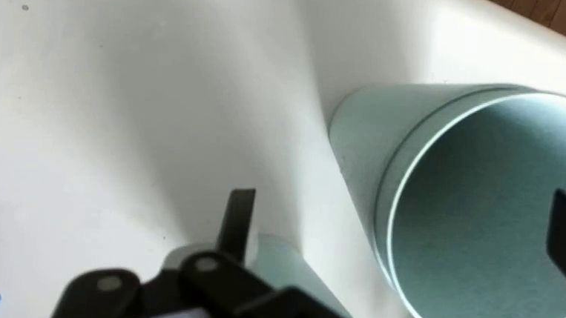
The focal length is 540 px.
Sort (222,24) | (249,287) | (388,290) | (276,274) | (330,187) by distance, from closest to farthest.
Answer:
(249,287)
(276,274)
(222,24)
(330,187)
(388,290)

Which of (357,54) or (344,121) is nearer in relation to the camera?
(344,121)

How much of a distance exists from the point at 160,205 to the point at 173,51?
3.35 inches

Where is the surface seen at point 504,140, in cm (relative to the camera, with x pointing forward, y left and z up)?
(22.2, -9.1, 0.8)

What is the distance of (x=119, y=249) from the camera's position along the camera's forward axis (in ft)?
1.01

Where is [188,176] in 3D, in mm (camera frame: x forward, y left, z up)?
(302, 52, -10)

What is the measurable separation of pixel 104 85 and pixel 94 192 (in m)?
0.06

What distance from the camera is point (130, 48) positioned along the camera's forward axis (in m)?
0.28

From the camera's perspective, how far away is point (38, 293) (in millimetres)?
308

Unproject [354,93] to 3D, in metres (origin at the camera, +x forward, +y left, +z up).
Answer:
(0.302, -0.040, 0.037)

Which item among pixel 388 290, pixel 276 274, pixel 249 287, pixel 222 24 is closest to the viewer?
pixel 249 287

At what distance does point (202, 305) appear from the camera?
0.354 ft

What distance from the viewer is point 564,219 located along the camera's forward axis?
5.85 inches

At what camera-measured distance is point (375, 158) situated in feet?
0.65

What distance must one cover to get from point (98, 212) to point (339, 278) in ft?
0.48

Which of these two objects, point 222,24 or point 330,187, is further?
point 330,187

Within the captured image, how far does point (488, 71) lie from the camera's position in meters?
0.32

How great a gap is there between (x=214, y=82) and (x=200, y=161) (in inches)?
1.74

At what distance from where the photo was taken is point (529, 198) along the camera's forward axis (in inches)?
8.27

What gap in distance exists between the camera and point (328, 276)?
334 mm

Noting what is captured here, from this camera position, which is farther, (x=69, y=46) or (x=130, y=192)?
(x=130, y=192)

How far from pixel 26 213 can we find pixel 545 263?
0.25 meters

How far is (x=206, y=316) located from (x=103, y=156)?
0.20 metres
